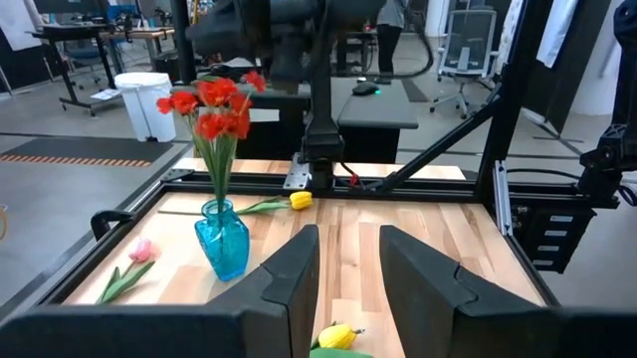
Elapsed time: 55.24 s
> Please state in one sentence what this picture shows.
The picture shows a gripper's view of a wooden work surface holding a blue vase of red flowers and several loose tulips, with an office-like room behind it.
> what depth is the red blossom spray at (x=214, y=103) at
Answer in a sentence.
The camera is 44.6 cm from the red blossom spray at (x=214, y=103).
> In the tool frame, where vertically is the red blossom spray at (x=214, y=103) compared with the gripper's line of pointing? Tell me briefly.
0.5 cm up in the tool frame.
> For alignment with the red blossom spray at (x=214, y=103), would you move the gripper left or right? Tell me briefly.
left
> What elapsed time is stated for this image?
55.24 s
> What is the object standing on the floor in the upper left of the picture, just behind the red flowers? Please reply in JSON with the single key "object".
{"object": "white bin"}
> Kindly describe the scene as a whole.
Two dark gripper fingers extend over a light wooden tabletop bordered by a black frame. On the tabletop are a blue glass vase of red flowers and loose pink and yellow tulips. Desks, a mesh-backed office chair and a grey floor are visible in the background.
